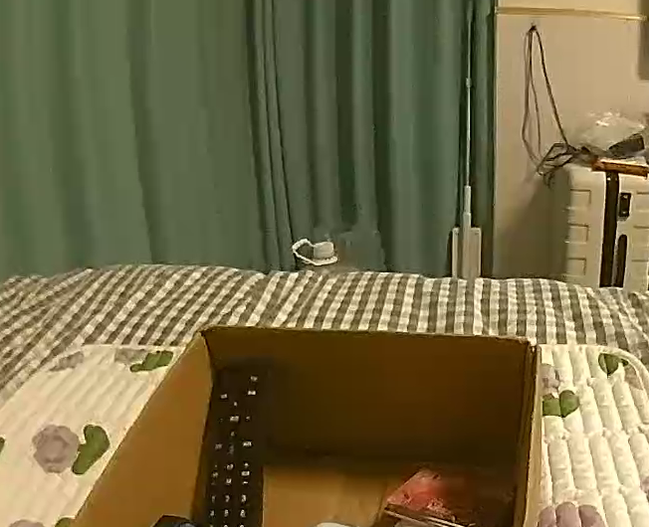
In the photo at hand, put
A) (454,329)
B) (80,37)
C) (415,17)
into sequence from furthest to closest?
(415,17) → (80,37) → (454,329)

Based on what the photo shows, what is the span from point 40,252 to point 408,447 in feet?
4.022

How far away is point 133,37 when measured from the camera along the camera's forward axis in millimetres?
1605

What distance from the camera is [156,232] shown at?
69.76 inches

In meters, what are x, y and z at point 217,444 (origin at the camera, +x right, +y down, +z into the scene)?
(-0.071, 0.112, 0.376)

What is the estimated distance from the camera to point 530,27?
1982 millimetres

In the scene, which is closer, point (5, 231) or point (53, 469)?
point (53, 469)

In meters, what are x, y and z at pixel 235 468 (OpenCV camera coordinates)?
(-0.058, 0.123, 0.361)

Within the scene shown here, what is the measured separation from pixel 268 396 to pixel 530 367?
6.45 inches

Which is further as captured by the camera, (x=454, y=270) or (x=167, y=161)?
(x=454, y=270)

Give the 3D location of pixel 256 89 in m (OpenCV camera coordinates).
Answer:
(-0.284, -0.673, 2.328)

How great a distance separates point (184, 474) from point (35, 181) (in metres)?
1.178

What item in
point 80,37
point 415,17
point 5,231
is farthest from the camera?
point 415,17

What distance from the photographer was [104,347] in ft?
1.924

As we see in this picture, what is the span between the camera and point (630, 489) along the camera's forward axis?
1.095 ft

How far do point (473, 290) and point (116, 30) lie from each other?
1.337 meters

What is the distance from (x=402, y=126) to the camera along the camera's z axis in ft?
7.358

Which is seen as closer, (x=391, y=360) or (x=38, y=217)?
(x=391, y=360)

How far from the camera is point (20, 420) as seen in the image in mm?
457

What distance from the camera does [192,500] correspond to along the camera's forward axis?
380 millimetres

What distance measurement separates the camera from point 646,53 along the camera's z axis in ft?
6.051

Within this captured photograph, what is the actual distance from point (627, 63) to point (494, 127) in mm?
539

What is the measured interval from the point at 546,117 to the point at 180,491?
199.9cm
